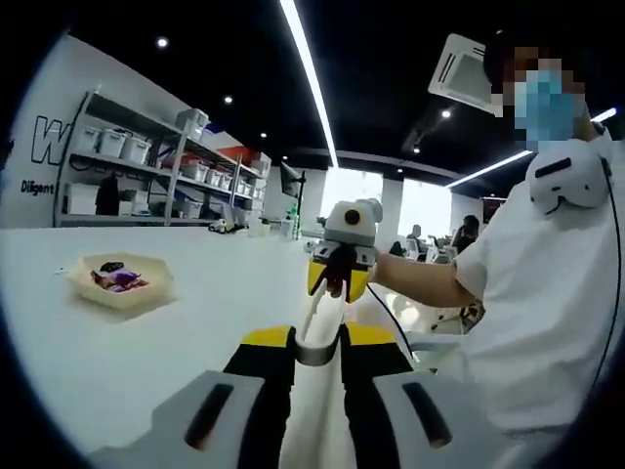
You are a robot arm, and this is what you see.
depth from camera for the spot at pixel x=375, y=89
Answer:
Approx. 2319 mm.
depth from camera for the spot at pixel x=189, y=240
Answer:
Approx. 761 mm.
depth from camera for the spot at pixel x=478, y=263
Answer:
Approx. 291 mm.
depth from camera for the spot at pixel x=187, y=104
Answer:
Approx. 2336 mm.
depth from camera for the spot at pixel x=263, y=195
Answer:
Approx. 4770 mm.
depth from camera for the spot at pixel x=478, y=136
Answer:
Approx. 2543 mm.
